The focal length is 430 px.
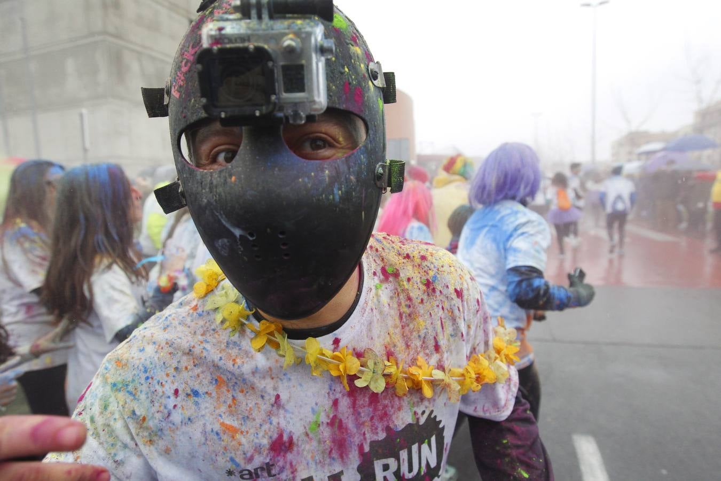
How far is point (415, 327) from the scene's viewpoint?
3.85 feet

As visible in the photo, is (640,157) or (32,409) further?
(640,157)

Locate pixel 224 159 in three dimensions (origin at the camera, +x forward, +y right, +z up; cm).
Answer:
(96, -30, 18)

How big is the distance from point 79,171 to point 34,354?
3.63 feet

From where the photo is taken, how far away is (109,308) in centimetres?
228

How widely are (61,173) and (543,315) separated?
3351 mm

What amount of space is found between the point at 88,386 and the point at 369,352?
26.6 inches

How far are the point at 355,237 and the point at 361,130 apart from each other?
0.26 metres

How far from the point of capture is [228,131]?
92cm

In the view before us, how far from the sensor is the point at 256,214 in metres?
0.84

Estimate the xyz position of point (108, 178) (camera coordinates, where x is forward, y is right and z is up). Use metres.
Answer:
(2.59, -1.52, 0.37)

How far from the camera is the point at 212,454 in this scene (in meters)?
0.97

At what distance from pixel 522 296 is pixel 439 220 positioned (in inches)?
92.0

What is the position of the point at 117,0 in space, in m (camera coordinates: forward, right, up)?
(8.70, -4.94, 4.86)

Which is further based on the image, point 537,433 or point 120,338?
point 120,338

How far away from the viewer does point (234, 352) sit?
3.34ft

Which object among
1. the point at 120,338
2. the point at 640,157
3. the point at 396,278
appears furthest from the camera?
the point at 640,157

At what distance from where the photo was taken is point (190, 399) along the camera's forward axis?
980mm

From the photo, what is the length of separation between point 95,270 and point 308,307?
198 cm

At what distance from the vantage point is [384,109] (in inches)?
43.3

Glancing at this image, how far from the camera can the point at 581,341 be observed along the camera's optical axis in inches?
191

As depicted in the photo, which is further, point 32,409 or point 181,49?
point 32,409

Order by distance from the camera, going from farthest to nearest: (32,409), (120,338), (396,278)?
(32,409) > (120,338) > (396,278)
